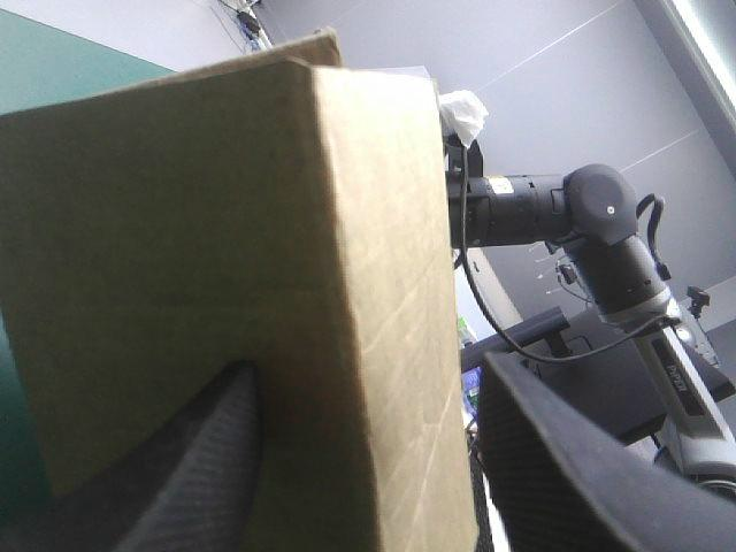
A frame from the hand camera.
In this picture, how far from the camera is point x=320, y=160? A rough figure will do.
102 mm

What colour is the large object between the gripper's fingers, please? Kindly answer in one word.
Brown

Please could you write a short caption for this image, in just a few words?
Cardboard box between gripper fingers, robot arm behind

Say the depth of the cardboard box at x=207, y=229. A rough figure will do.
115 mm

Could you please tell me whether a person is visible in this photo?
No, there is no person visible in the photo.

